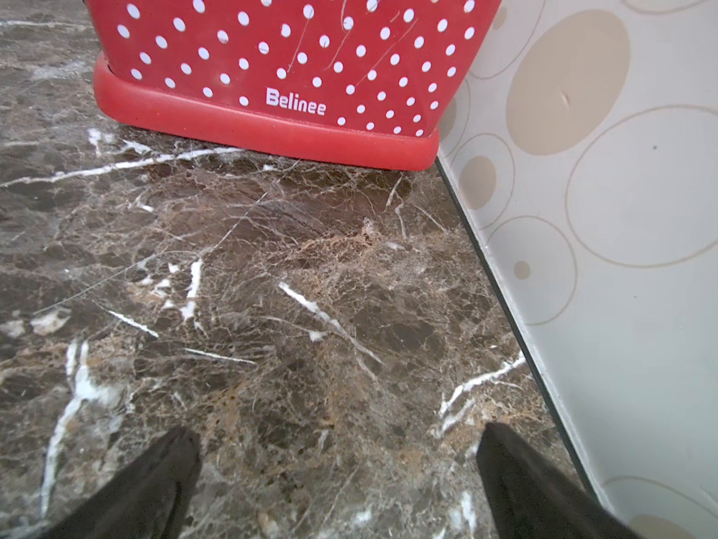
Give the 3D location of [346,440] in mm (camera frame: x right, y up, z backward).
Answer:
(-8, -91, -172)

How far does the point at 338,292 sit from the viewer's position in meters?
0.216

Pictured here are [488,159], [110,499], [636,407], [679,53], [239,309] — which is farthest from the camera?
[488,159]

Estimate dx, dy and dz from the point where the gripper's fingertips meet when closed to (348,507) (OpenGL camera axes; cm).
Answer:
(0.0, -6.6, -6.3)

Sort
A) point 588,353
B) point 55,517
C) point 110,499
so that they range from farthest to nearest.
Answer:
1. point 588,353
2. point 55,517
3. point 110,499

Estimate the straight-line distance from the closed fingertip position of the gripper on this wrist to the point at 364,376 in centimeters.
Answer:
10.0

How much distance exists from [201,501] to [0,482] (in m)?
0.083

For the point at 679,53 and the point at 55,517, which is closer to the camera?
the point at 55,517

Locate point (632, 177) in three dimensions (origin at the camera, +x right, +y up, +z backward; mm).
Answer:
(202, 64, -238)

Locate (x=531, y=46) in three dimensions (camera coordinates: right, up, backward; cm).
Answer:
(16.5, 20.1, -30.1)

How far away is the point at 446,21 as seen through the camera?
19.1 cm

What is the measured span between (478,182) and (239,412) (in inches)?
13.15

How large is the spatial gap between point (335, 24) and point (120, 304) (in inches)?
7.89

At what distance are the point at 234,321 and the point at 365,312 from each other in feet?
0.289

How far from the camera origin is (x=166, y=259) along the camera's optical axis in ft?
0.610

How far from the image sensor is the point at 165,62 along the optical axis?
0.603ft

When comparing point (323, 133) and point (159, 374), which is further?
point (323, 133)

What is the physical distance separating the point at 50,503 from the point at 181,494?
9.6cm

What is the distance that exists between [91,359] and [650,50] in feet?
1.310

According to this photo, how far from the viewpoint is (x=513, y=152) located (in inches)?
12.75

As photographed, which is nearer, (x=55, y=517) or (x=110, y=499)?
(x=110, y=499)

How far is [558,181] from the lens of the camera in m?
0.286

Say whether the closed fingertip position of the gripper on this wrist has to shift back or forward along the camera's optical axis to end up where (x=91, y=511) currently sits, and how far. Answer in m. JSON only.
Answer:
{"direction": "back", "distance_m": 0.038}

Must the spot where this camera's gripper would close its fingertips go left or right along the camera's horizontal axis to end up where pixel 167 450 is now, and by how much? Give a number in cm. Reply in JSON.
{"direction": "left", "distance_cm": 4.5}

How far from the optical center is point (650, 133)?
227mm

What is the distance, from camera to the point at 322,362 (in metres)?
0.189

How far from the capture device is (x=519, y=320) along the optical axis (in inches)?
12.74
